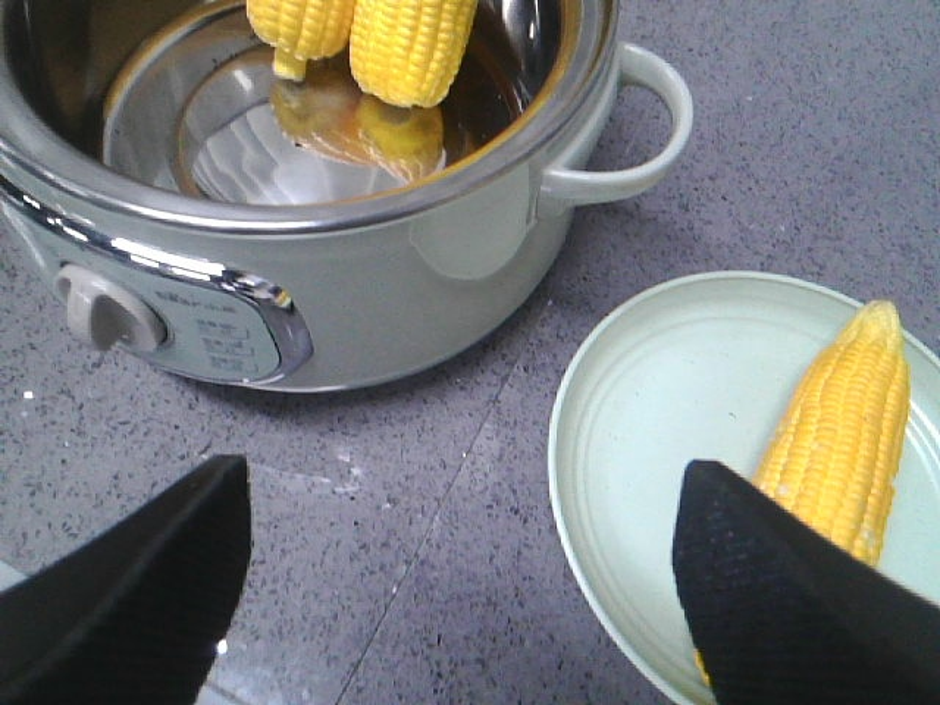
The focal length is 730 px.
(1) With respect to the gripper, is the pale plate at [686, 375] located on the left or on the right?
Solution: Right.
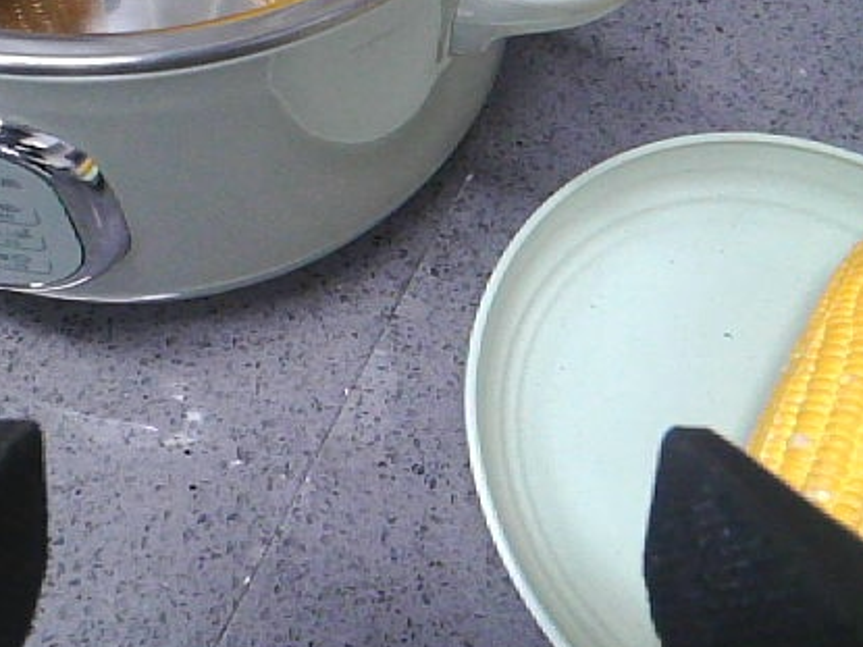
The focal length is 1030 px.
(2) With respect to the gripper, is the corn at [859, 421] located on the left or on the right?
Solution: Right.
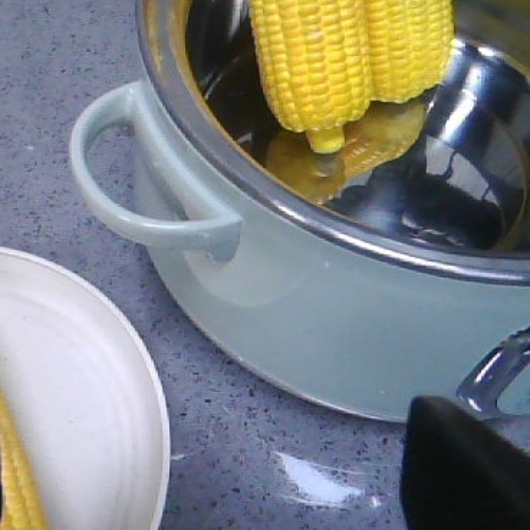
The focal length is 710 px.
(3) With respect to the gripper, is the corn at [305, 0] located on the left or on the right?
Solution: Right.
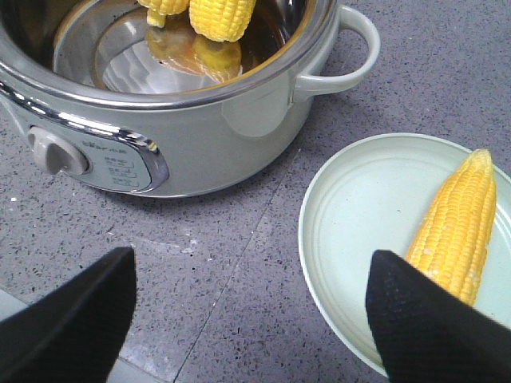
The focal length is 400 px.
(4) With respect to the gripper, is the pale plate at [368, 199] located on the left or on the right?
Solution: Right.
